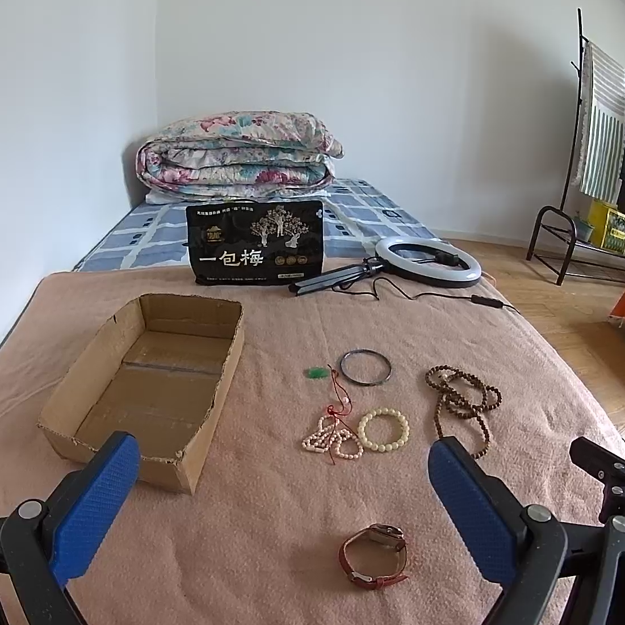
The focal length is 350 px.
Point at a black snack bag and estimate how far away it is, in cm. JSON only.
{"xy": [246, 241], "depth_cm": 59.0}
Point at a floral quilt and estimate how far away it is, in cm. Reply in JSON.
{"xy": [230, 154], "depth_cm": 111.3}
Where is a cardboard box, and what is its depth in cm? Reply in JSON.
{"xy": [154, 374], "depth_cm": 42.7}
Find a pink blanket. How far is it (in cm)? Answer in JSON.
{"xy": [230, 577], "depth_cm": 23.9}
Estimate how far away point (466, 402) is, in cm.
38.1
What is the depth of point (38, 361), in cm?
44.0
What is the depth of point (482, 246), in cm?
182.2
